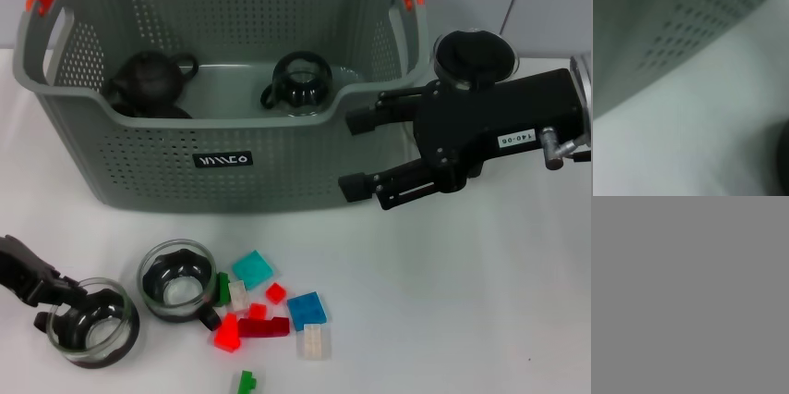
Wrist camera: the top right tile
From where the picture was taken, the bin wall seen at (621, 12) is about 4.8 inches away.
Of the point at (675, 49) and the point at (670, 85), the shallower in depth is the point at (675, 49).
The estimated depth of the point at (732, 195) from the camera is 9.1 inches.
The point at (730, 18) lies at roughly 9.1 inches from the camera.
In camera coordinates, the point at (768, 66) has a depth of 10.7 inches.
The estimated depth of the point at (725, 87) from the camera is 10.0 inches.
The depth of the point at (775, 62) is 10.8 inches.
